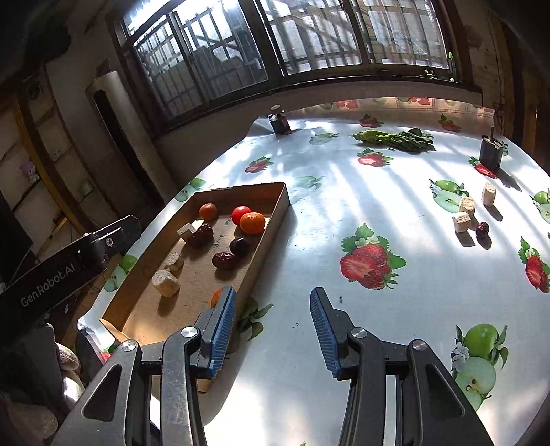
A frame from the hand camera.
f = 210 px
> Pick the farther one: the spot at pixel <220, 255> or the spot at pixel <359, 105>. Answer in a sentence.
Seen from the camera, of the spot at pixel <220, 255> and the spot at pixel <359, 105> the further one is the spot at pixel <359, 105>.
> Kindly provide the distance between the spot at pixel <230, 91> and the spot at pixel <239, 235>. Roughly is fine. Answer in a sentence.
Taking depth into account, the spot at pixel <230, 91> and the spot at pixel <239, 235> are 1621 millimetres apart.
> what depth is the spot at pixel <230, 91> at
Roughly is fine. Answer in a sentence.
The image puts the spot at pixel <230, 91> at a depth of 1457 millimetres.
